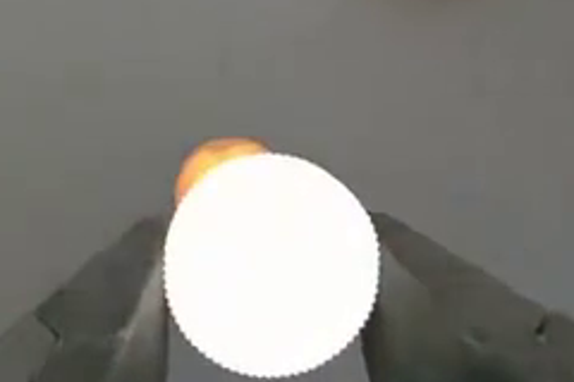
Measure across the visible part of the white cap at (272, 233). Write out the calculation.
Actual span ≈ 2.6 cm
Opposite edges: (272, 153), (272, 376)
Apparent span = 376 - 153 = 223 px
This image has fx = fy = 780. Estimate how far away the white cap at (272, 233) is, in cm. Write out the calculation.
Distance from the camera = focal length × actual span / apparent span = 780 × 2.6 / 223 = 9.1 cm
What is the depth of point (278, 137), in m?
0.190
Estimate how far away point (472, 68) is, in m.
0.190
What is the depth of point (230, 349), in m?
0.092
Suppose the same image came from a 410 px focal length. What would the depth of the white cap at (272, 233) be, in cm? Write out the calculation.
Distance from the camera = focal length × actual span / apparent span = 410 × 2.6 / 223 = 4.8 cm
